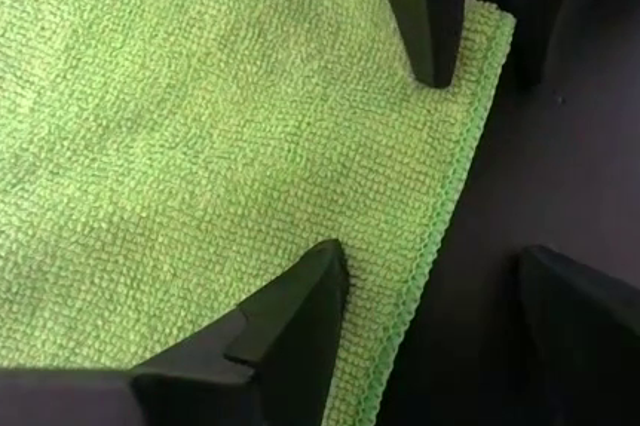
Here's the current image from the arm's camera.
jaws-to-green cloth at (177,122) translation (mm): 64 to the left; 30 up; 24 forward
